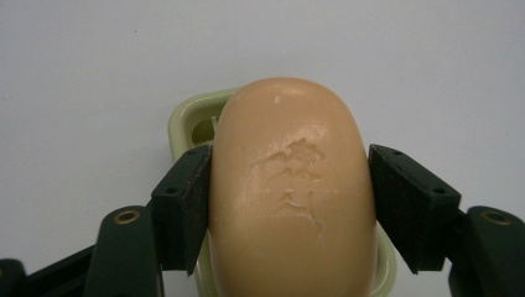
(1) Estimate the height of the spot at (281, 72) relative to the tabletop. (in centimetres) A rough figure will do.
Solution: 0
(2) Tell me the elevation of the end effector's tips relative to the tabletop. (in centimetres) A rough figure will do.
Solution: 5
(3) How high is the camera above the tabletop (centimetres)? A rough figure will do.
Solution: 15
